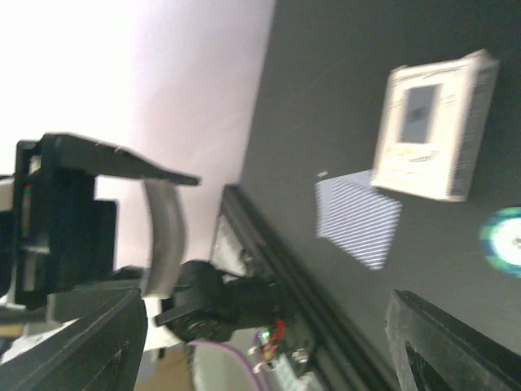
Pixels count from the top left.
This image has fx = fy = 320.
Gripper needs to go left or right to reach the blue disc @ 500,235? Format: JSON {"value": "right"}
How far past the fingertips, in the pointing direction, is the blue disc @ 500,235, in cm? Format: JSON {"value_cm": 8.7}
